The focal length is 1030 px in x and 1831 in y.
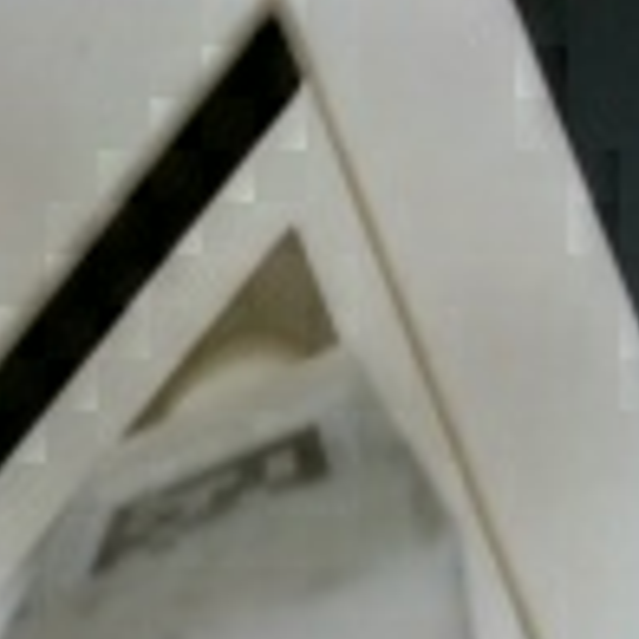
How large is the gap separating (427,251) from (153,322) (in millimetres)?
34

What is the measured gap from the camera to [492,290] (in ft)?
0.386

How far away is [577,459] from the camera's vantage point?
0.390 ft

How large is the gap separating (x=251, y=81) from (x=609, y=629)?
5.6 cm

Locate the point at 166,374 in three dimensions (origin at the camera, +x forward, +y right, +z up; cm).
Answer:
(12.7, -1.9, -0.4)

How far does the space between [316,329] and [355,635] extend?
0.193ft

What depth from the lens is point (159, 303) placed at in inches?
4.91

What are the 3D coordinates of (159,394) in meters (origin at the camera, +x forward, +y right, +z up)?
(0.127, -0.020, -0.005)

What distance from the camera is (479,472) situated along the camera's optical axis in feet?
0.389

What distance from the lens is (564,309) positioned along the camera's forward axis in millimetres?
118

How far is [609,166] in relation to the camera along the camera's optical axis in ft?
0.482

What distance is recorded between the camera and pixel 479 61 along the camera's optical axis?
11.6 centimetres

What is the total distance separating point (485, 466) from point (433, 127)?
0.073ft

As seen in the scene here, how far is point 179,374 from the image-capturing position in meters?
0.127

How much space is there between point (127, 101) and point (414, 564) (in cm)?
5.8

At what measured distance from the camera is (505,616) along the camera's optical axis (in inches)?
4.76

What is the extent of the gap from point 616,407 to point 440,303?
2.1cm

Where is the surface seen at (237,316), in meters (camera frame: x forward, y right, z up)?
(0.126, -0.010, 0.000)
